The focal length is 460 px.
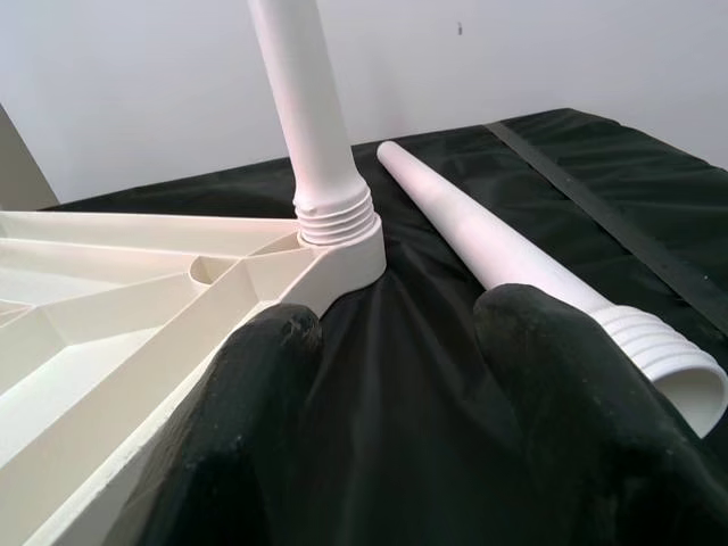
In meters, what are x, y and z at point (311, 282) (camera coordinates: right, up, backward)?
(-0.027, -0.008, -0.235)

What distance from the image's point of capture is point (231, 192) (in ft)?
1.50

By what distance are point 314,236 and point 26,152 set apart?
440 mm

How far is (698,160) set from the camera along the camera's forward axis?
36.8 centimetres

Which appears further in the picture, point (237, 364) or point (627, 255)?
point (627, 255)

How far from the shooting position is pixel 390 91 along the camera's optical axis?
1.541ft

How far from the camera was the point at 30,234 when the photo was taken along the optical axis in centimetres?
41.0

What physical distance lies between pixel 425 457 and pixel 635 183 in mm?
293

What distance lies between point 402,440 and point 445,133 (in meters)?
0.41

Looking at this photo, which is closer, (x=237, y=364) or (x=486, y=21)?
(x=237, y=364)

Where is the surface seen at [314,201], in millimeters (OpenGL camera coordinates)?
(-26, 35, -245)

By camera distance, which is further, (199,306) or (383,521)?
(199,306)

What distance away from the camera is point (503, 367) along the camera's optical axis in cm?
8.7

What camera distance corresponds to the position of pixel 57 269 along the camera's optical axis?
34.7 cm

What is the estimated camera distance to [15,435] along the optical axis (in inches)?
7.61

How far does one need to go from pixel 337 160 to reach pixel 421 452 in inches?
5.83

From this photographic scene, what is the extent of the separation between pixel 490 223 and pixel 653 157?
0.776 feet

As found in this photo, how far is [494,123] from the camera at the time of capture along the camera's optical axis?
50.1cm

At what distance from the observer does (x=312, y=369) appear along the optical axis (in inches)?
3.47

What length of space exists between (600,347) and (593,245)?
239mm

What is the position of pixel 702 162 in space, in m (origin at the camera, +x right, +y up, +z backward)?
(0.273, 0.085, -0.363)

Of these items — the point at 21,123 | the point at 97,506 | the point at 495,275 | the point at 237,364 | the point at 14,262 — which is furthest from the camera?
the point at 21,123

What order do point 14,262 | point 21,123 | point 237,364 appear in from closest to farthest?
point 237,364, point 14,262, point 21,123
